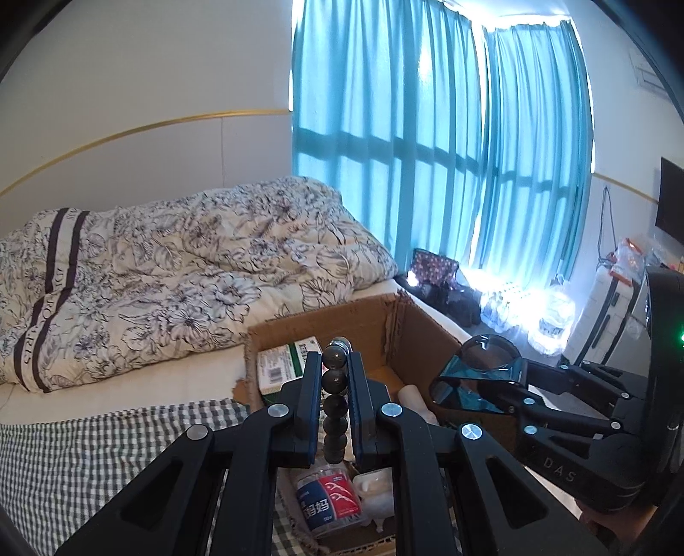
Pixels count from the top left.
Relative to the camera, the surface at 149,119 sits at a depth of 75.3 cm.
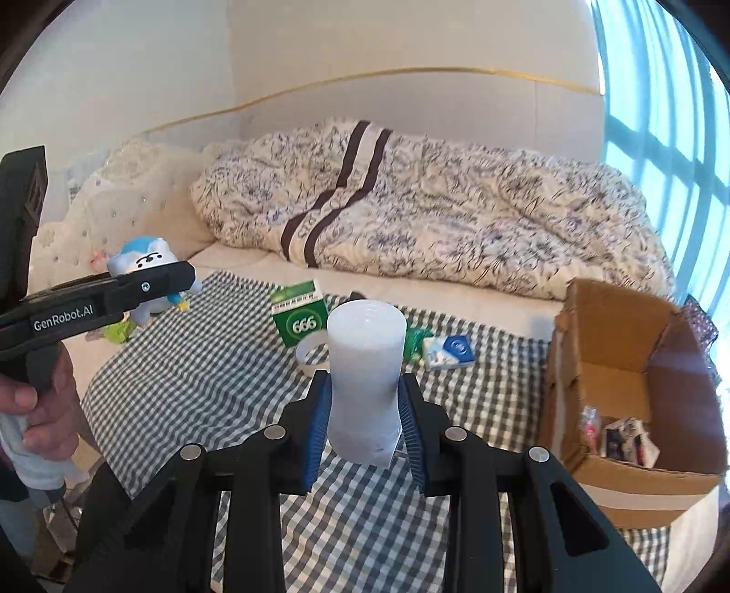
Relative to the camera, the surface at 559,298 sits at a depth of 48.4 cm.
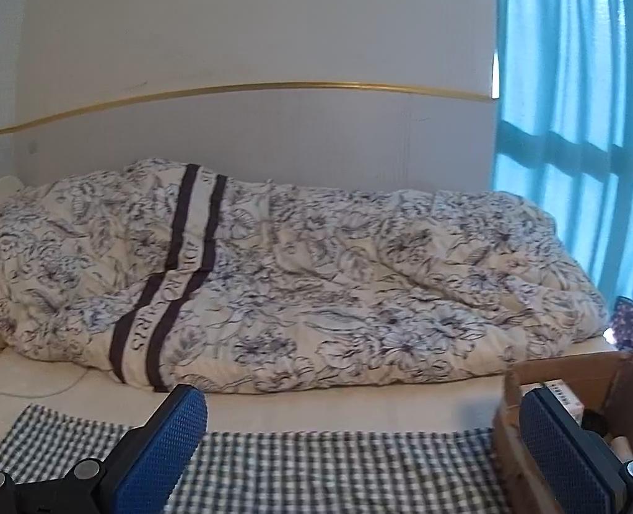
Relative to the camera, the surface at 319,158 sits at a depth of 132.2 cm.
